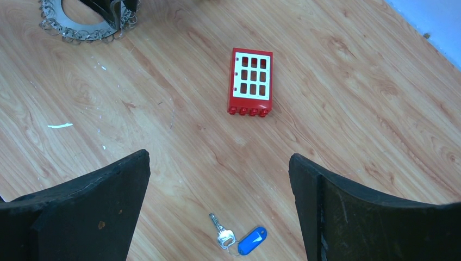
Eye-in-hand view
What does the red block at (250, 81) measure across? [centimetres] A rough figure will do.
roughly 6 cm
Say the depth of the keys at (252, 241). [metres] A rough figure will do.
roughly 0.33 m
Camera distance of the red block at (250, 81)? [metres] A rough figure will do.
roughly 0.35 m
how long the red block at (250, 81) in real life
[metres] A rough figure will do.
roughly 0.10 m
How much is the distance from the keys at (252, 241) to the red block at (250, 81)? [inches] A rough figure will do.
roughly 9 in
